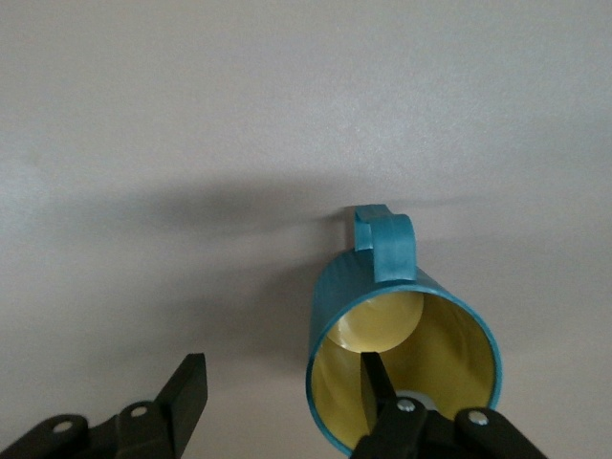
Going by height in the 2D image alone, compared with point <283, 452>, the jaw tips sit higher.
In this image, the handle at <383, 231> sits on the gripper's right.
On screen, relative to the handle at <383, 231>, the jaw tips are lower.
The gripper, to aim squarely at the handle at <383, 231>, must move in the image up.
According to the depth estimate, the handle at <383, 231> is 160 mm from the camera.
